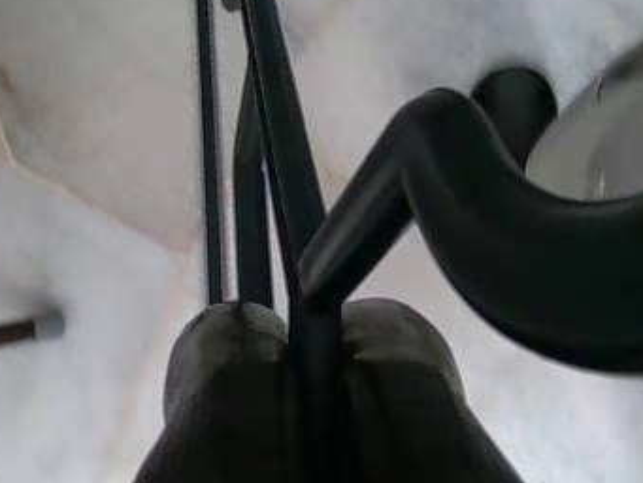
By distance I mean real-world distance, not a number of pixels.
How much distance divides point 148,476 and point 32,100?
61.0 centimetres

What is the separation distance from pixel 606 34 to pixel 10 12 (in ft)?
1.513

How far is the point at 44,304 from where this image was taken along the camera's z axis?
636 mm

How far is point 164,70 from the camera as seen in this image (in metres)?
0.606

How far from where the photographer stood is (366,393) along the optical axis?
71mm

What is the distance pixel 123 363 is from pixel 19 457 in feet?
0.448

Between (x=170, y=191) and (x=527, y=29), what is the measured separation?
0.300 metres

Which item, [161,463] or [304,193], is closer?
[161,463]

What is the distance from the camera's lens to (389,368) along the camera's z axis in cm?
7.3

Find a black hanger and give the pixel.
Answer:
[238, 46]

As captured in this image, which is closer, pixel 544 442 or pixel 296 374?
pixel 296 374

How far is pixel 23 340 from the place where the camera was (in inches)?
23.84

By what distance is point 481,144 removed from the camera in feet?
0.215

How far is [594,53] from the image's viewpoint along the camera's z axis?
23.13 inches

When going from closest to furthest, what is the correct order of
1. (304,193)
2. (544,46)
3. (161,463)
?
1. (161,463)
2. (304,193)
3. (544,46)

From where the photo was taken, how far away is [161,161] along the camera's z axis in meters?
0.616

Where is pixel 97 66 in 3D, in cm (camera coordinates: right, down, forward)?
(-18.1, -14.1, 60.9)

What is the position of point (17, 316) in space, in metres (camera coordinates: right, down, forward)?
(-0.262, 0.065, 0.638)
